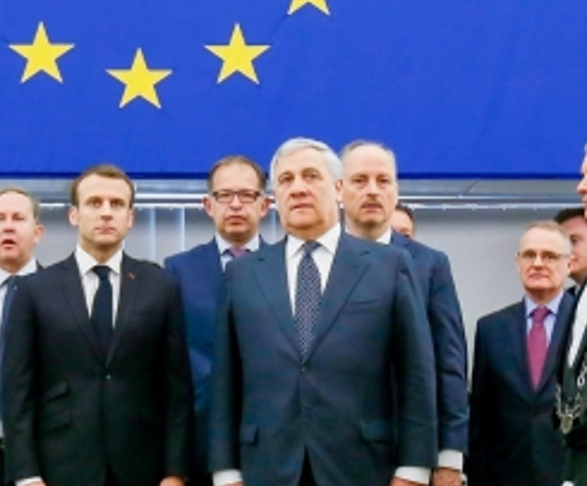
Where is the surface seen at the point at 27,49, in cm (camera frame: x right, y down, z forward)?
(-90, -66, 529)

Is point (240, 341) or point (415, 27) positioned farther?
point (415, 27)

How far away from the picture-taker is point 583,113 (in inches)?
213

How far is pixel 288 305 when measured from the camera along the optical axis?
4178mm

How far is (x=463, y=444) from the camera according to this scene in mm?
4571

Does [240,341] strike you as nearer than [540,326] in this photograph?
Yes

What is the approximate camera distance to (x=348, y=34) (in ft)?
17.7

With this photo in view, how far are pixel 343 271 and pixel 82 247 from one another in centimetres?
76

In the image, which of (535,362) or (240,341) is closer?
(240,341)

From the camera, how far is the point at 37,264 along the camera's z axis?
17.4ft

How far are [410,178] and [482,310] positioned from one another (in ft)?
1.82

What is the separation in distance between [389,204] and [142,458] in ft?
3.74

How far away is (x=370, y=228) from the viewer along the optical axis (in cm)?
480

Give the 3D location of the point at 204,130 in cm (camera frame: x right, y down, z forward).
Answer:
(-30, -38, 530)

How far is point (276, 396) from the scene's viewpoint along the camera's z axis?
4113 millimetres

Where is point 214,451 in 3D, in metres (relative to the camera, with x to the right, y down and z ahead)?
(-0.21, 0.56, 4.17)

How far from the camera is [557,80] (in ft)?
17.8

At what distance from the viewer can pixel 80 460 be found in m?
4.18

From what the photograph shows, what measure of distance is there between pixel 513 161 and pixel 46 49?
163 cm

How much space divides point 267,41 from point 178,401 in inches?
60.8

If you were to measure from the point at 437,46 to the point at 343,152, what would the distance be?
62 cm
